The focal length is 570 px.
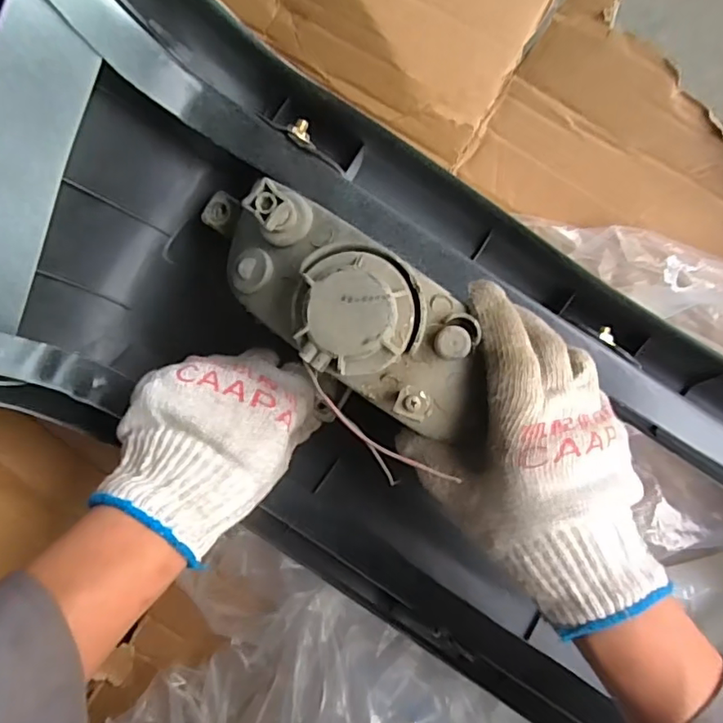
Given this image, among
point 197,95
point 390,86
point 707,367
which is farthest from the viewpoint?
point 390,86

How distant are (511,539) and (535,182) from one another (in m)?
0.261

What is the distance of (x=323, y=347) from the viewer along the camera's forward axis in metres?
0.262

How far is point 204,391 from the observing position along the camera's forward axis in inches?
11.74

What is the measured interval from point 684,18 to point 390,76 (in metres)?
0.278

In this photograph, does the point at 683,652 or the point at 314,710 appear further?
the point at 314,710

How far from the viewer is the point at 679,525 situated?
1.290ft

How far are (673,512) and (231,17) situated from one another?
434 millimetres

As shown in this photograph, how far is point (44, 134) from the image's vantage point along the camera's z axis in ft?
0.939

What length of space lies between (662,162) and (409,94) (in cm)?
18.1

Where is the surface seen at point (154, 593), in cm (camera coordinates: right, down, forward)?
(-9.5, 10.7, 26.1)

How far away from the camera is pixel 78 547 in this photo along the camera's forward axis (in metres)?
0.249

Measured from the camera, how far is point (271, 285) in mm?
296

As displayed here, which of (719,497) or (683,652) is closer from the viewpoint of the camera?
(683,652)

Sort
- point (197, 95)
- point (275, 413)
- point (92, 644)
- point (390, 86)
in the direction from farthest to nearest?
point (390, 86) → point (197, 95) → point (275, 413) → point (92, 644)

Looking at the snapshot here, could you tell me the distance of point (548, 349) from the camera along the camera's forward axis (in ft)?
0.928

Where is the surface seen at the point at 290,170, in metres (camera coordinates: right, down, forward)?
(-0.043, -0.116, 0.345)

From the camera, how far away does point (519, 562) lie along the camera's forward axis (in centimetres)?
26.6

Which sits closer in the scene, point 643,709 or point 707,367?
point 643,709

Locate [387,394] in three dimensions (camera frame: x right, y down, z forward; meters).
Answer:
(0.013, 0.017, 0.287)

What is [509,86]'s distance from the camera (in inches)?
15.82

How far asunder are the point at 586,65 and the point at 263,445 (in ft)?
1.066

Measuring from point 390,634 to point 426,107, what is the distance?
0.372 metres
